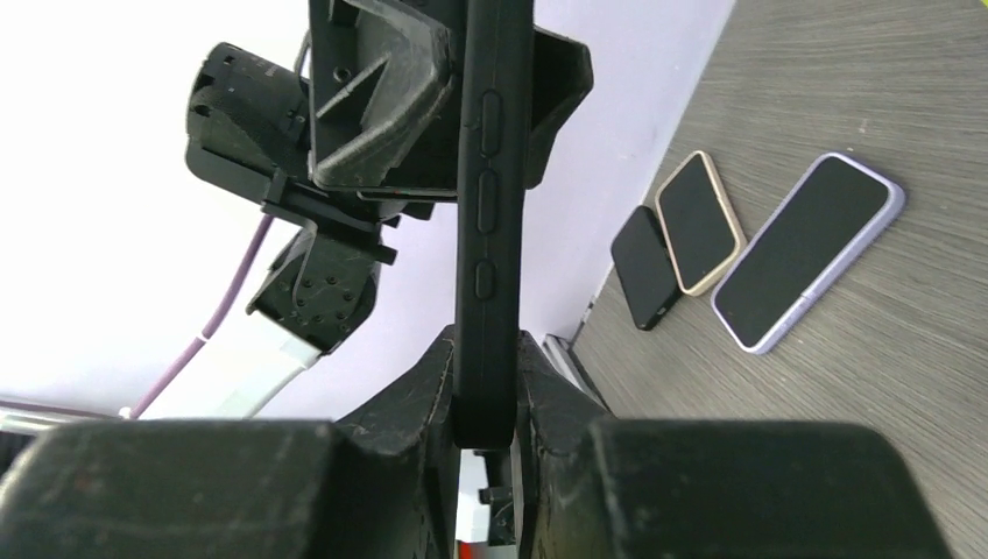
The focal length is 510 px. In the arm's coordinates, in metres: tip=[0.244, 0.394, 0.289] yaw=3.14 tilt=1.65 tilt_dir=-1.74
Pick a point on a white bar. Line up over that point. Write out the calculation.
White bar: pixel (255, 355)
Where the gripper would land: right of the image
Offset right in the image ≈ -0.171 m
Offset up in the image ≈ 0.101 m
Image right, in the arm's axes = (cos(yaw), sin(yaw)) = (cos(3.14), sin(3.14)) = (-1.000, 0.002)
Image up, in the arm's axes = (-sin(yaw), cos(yaw)) = (-0.002, -1.000)
Move = offset right × image right + offset up × image up = -0.171 × (-1.000, 0.002) + 0.101 × (-0.002, -1.000) = (0.171, -0.101) m
Goal = tip + move = (0.244, 0.394) + (0.171, -0.101) = (0.415, 0.293) m
Distance to move = √(0.171² + (-0.101)²) = 0.199 m
Lined up to begin with (within 0.02 m)? 0.199 ≥ 0.02, so no
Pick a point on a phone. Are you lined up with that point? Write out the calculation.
Phone: pixel (841, 204)
Where the gripper would land: right of the image
Offset right in the image ≈ 0.035 m (measured parallel to the ground, though from here the point appears left of the landing spot)
Offset up in the image ≈ 0.198 m
Image right, in the arm's axes = (cos(yaw), sin(yaw)) = (cos(3.14), sin(3.14)) = (-1.000, 0.002)
Image up, in the arm's axes = (-sin(yaw), cos(yaw)) = (-0.002, -1.000)
Move = offset right × image right + offset up × image up = 0.035 × (-1.000, 0.002) + 0.198 × (-0.002, -1.000) = (-0.035, -0.198) m
Goal = tip + move = (0.244, 0.394) + (-0.035, -0.198) = (0.209, 0.196) m
Distance to move = √((-0.035)² + (-0.198)²) = 0.201 m
Lined up (within 0.02 m)? 0.201 ≥ 0.02, so no
